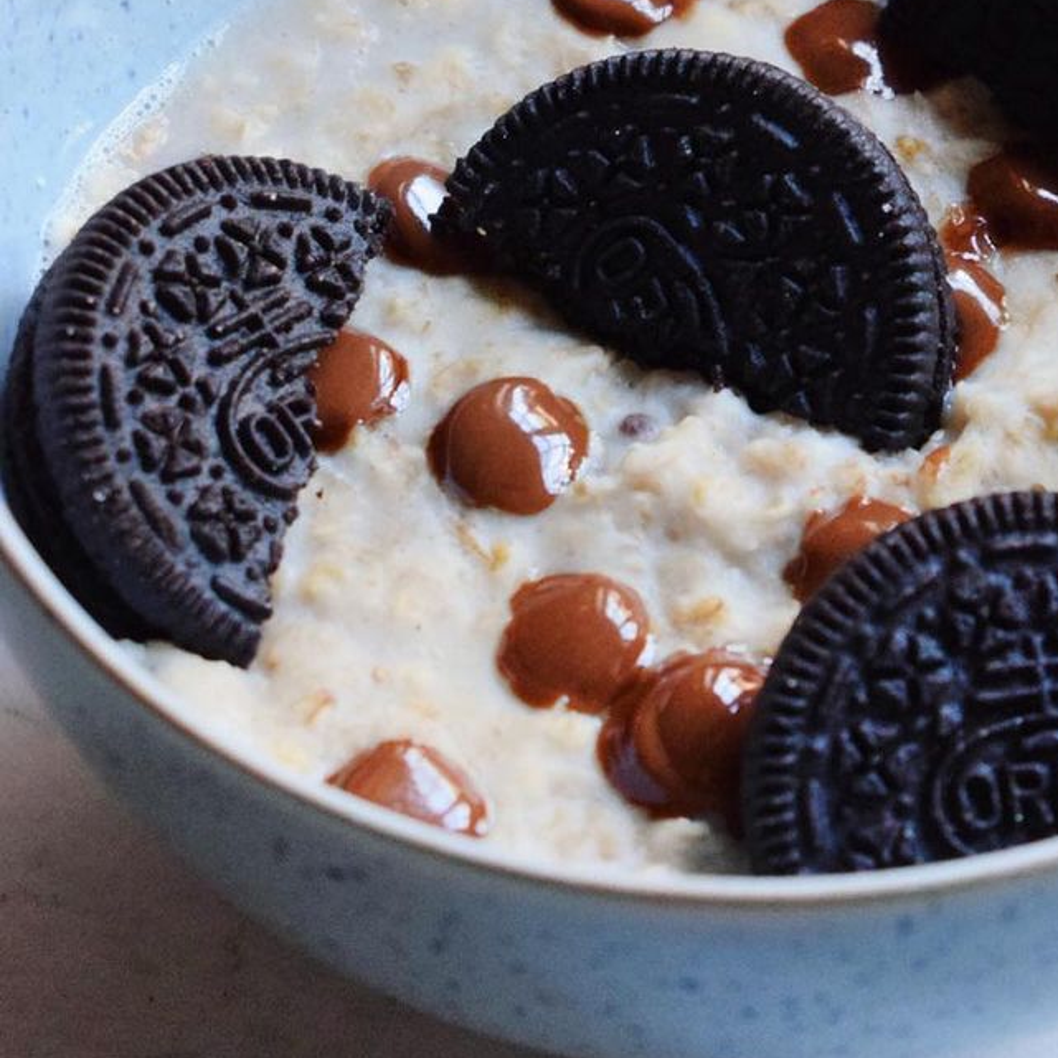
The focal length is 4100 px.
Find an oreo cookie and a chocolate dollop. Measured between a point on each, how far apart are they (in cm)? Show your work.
Oreo cookie: pixel (1006, 684), depth: about 30.7 cm
Chocolate dollop: pixel (682, 735), depth: about 31.3 cm
Gap across the image: about 2.5 cm
Depth gap = 31.3 - 30.7 = 0.6 cm
Straight-line distance = sqrt(gap across the image^2 + depth gap^2) = sqrt(2.5^2 + 0.6^2) = 2.6 cm
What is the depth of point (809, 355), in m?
0.34
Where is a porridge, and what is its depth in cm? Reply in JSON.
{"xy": [717, 469], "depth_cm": 33.2}
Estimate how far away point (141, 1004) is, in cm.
33.6
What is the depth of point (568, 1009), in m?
0.29
